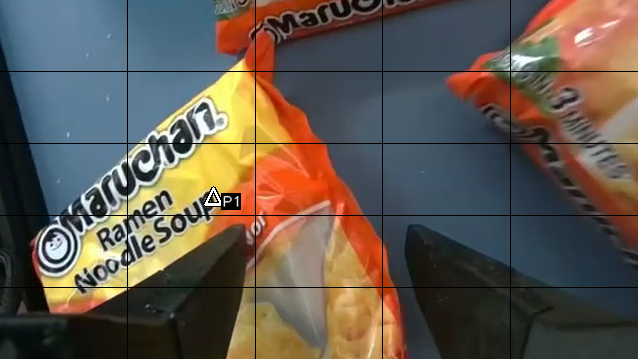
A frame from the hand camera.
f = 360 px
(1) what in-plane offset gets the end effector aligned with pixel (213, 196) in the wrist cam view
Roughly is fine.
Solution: Left: 3 cm, up: 1 cm.
